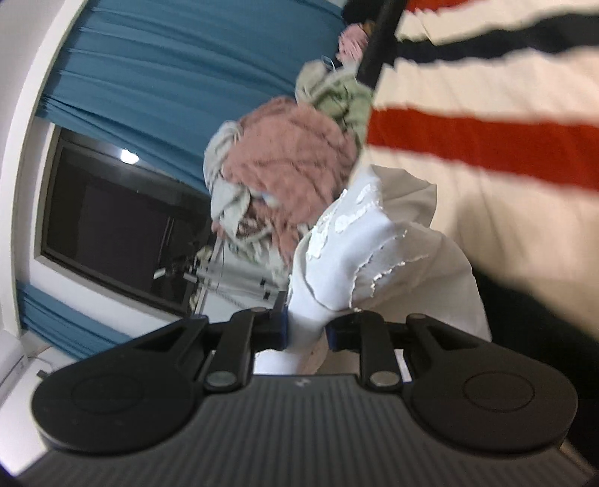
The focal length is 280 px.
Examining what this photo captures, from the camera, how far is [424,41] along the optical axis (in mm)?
422

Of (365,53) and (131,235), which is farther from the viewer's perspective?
(131,235)

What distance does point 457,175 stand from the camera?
1.080 ft

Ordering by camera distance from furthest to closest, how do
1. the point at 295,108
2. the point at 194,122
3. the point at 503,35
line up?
1. the point at 194,122
2. the point at 295,108
3. the point at 503,35

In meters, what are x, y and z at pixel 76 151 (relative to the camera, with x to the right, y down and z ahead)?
(-1.612, -0.638, 1.438)

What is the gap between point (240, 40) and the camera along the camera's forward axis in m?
1.312

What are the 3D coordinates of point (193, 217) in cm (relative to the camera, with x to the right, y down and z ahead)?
(-72.6, -17.6, 180.8)

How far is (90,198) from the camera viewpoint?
158.8cm

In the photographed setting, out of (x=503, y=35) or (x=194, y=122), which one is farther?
(x=194, y=122)

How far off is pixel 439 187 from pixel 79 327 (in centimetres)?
245.2

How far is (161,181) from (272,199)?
1003 millimetres

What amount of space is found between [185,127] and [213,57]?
0.453 metres

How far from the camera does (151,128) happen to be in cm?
137.1

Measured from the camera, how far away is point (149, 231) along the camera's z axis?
5.794ft

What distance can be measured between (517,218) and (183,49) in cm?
177.3

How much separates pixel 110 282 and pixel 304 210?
1.696m

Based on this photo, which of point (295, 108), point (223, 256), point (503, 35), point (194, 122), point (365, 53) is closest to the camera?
point (503, 35)

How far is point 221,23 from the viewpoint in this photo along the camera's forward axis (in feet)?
4.096

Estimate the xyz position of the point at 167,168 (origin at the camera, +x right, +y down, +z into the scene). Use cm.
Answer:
(-77.6, -43.5, 146.8)

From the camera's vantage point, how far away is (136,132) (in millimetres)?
1370

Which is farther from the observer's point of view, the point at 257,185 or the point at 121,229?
the point at 121,229

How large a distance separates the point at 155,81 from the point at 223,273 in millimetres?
1230

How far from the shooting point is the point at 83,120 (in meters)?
1.241
